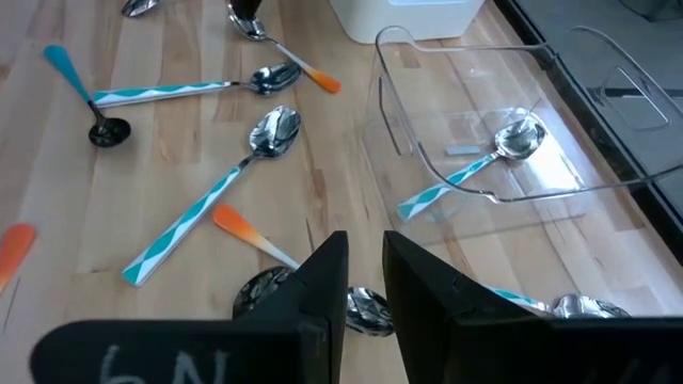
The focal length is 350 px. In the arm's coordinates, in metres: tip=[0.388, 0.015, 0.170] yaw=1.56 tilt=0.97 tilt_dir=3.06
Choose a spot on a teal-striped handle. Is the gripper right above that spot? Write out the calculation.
Teal-striped handle: pixel (145, 262)
Going straight down, the gripper lands at: (327, 350)
Gap right in the image: about -0.139 m
Gap up in the image: about 0.053 m
Image right, in the arm's axes = (cos(yaw), sin(yaw)) = (cos(1.56), sin(1.56)) = (0.011, 1.000)
Image up, in the arm's axes = (-sin(yaw), cos(yaw)) = (-1.000, 0.011)
Move = gap right * image right + gap up * image up = -0.139 * (0.011, 1.000) + 0.053 * (-1.000, 0.011) = (-0.055, -0.138) m
Goal = tip + move = (0.388, 0.015) + (-0.055, -0.138) = (0.333, -0.123) m
Distance to move = sqrt((-0.055)^2 + (-0.138)^2) = 0.149 m
Lined up (within 0.02 m)? 0.149 >= 0.02, so no
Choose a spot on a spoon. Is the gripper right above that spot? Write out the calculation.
Spoon: pixel (275, 131)
Going straight down, the gripper lands at: (327, 350)
Gap right in the image: about -0.056 m
Gap up in the image: about 0.180 m
Image right, in the arm's axes = (cos(yaw), sin(yaw)) = (cos(1.56), sin(1.56)) = (0.011, 1.000)
Image up, in the arm's axes = (-sin(yaw), cos(yaw)) = (-1.000, 0.011)
Move = gap right * image right + gap up * image up = -0.056 * (0.011, 1.000) + 0.180 * (-1.000, 0.011) = (-0.181, -0.054) m
Goal = tip + move = (0.388, 0.015) + (-0.181, -0.054) = (0.207, -0.039) m
Distance to move = sqrt((-0.181)^2 + (-0.054)^2) = 0.189 m
Lined up (within 0.02 m)? 0.189 >= 0.02, so no
